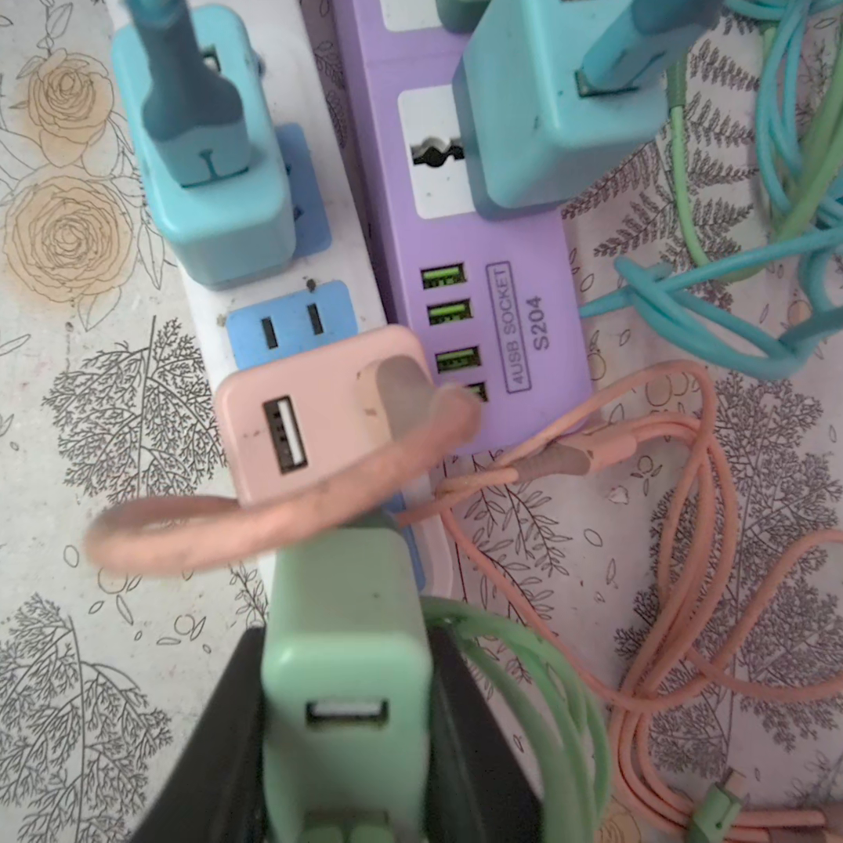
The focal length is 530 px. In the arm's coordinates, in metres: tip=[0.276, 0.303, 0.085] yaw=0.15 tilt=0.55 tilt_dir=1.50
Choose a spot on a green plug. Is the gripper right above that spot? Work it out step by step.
Green plug: at (341, 618)
Going straight down, the gripper lands at: (341, 661)
Offset right in the image: about -0.002 m
Offset up in the image: about 0.013 m
Image right, in the arm's axes = (cos(yaw), sin(yaw)) = (cos(0.15), sin(0.15)) = (0.989, 0.149)
Image up, in the arm's axes = (-sin(yaw), cos(yaw)) = (-0.149, 0.989)
Move = offset right * image right + offset up * image up = -0.002 * (0.989, 0.149) + 0.013 * (-0.149, 0.989) = (-0.004, 0.013) m
Target = tip + move = (0.276, 0.303) + (-0.004, 0.013) = (0.272, 0.316) m
Length of the move = sqrt((-0.004)^2 + 0.013^2) = 0.014 m
Lined up (within 0.02 m)? 0.014 < 0.02, so yes
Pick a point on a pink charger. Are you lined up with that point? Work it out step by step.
Pink charger: at (303, 417)
Going straight down, the gripper lands at: (341, 661)
Offset right in the image: about -0.006 m
Offset up in the image: about 0.040 m
Image right, in the arm's axes = (cos(yaw), sin(yaw)) = (cos(0.15), sin(0.15)) = (0.989, 0.149)
Image up, in the arm's axes = (-sin(yaw), cos(yaw)) = (-0.149, 0.989)
Move = offset right * image right + offset up * image up = -0.006 * (0.989, 0.149) + 0.040 * (-0.149, 0.989) = (-0.012, 0.039) m
Target = tip + move = (0.276, 0.303) + (-0.012, 0.039) = (0.264, 0.342) m
Length of the move = sqrt((-0.012)^2 + 0.039^2) = 0.041 m
Lined up (within 0.02 m)? 0.041 >= 0.02, so no
